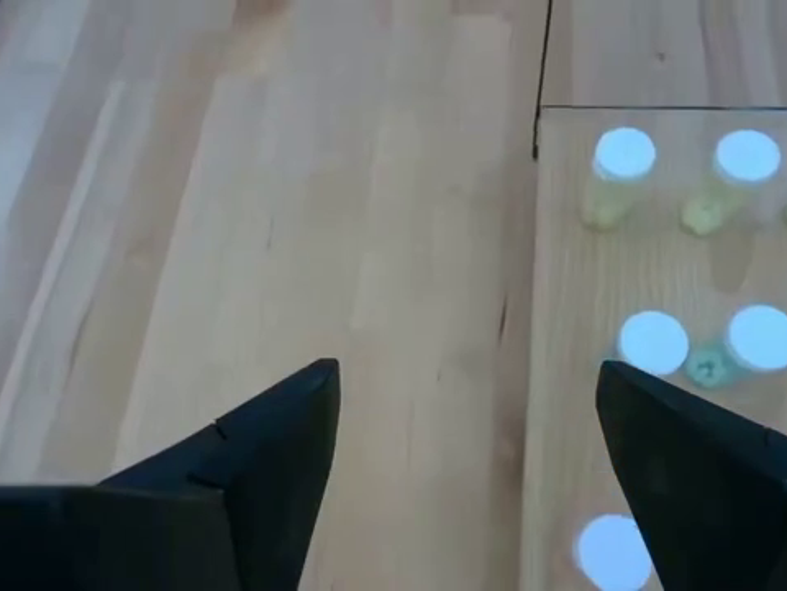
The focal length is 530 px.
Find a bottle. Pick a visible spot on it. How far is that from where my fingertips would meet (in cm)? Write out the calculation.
Where the fingertips would meet: pixel (469, 393), depth: about 11.0 cm
Bottle: pixel (748, 156), depth: about 23.6 cm
Forward = object depth - fingertip depth = 23.6 - 11.0 = 12.6 cm
Right of the fingertips: about 13.7 cm
Down from the fingertips: about -8.3 cm
Straight-line distance = sqrt(forward^2 + right^2 + down^2) = sqrt(12.6^2 + 13.7^2 + (-8.3)^2) = 20.4 cm
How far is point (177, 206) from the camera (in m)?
0.395
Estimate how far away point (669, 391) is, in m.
0.091
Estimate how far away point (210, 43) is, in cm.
44.7
